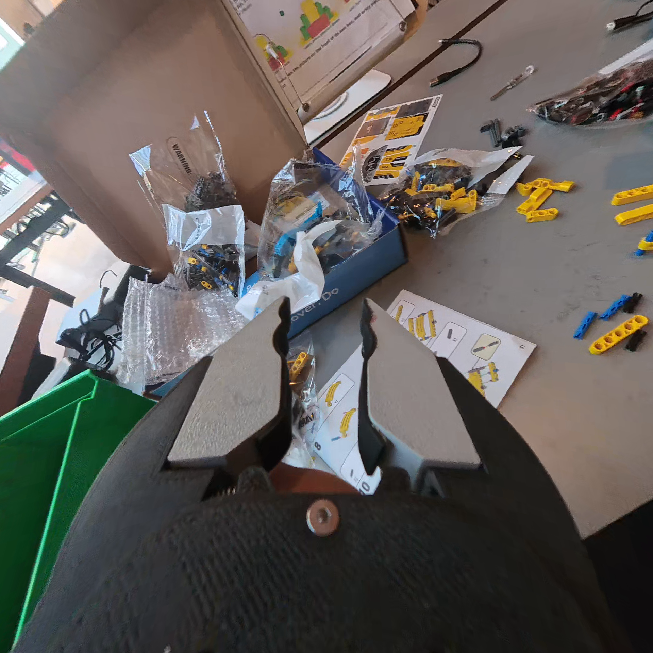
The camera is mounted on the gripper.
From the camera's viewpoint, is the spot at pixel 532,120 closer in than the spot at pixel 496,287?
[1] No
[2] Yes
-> [1] No
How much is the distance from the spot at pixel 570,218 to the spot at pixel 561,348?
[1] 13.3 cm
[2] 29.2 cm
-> [1] 13.3 cm
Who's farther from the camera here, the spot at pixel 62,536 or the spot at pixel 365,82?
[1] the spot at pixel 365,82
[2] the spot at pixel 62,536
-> [1] the spot at pixel 365,82
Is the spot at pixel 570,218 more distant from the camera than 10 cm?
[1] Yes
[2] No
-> [1] Yes
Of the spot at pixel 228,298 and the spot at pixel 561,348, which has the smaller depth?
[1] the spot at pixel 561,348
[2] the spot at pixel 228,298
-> [1] the spot at pixel 561,348
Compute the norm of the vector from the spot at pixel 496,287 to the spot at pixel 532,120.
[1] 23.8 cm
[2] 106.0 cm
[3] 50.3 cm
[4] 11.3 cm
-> [1] 23.8 cm
